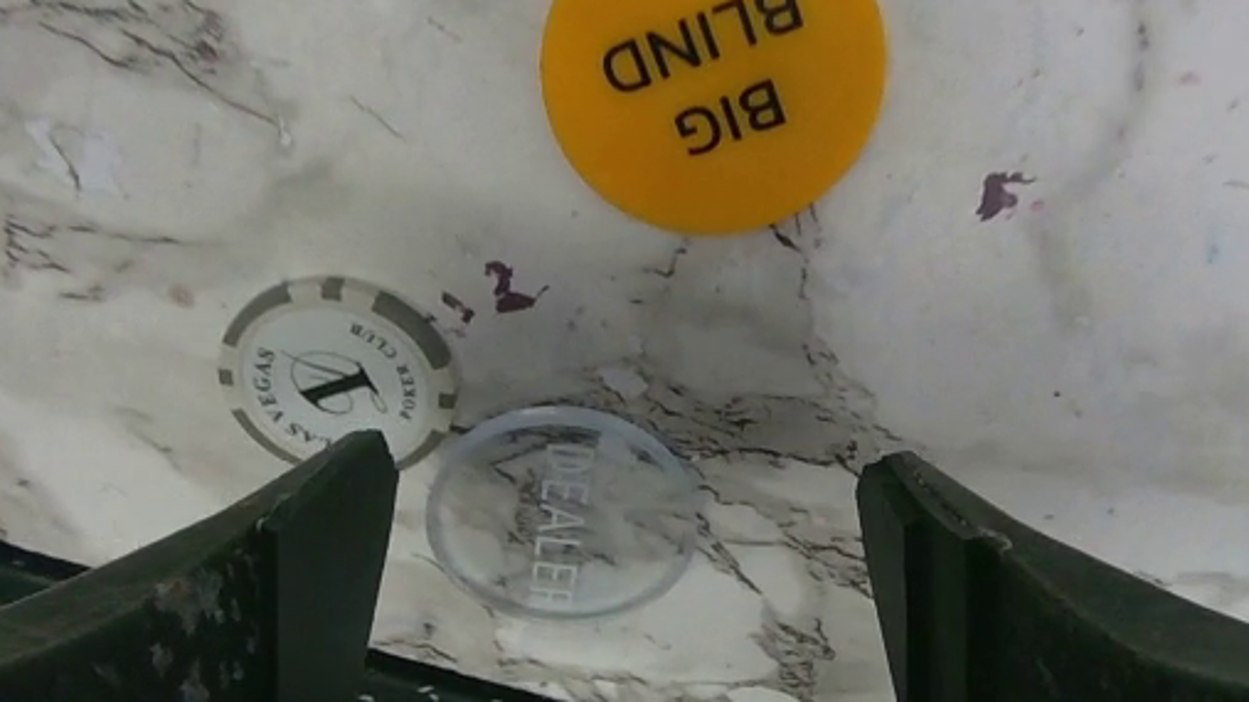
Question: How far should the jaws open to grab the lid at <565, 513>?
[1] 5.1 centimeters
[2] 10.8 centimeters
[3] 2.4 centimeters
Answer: [1]

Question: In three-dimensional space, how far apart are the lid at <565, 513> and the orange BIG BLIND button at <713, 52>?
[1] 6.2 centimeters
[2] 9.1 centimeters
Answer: [2]

